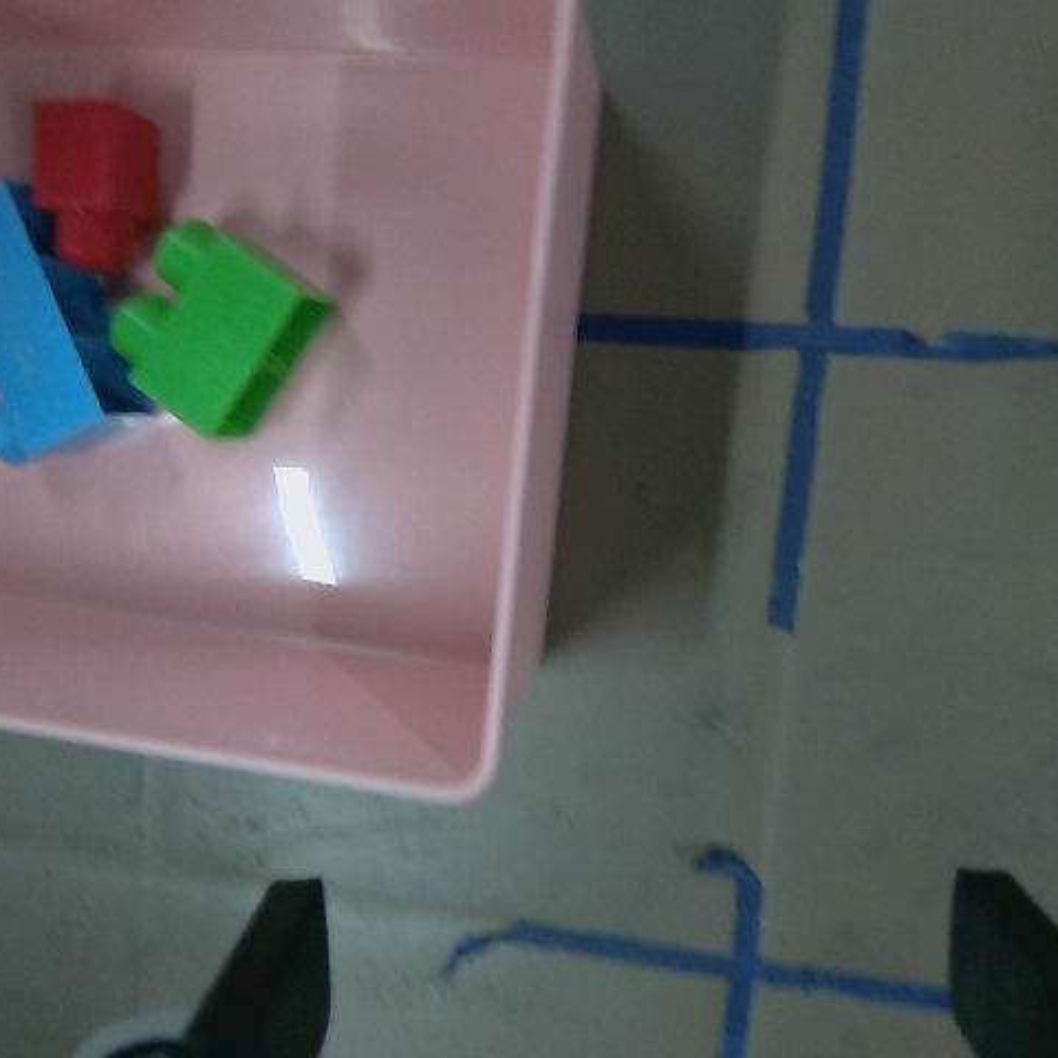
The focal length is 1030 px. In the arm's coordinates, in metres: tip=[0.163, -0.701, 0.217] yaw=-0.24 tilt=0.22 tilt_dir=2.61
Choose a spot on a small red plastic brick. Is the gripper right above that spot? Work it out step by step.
Small red plastic brick: at (95, 148)
Where the gripper would land: (716, 654)
Error right in the image ≈ -0.208 m
Error up in the image ≈ 0.185 m
Image right, in the arm's axes = (cos(yaw), sin(yaw)) = (cos(-0.24), sin(-0.24)) = (0.971, -0.238)
Image up, in the arm's axes = (-sin(yaw), cos(yaw)) = (0.238, 0.971)
Move = error right * image right + error up * image up = -0.208 * (0.971, -0.238) + 0.185 * (0.238, 0.971) = (-0.158, 0.229) m
Target = tip + move = (0.163, -0.701) + (-0.158, 0.229) = (0.005, -0.472) m
Distance to move = sqrt((-0.158)^2 + 0.229^2) = 0.278 m
Lined up (within 0.02 m)? 0.278 >= 0.02, so no
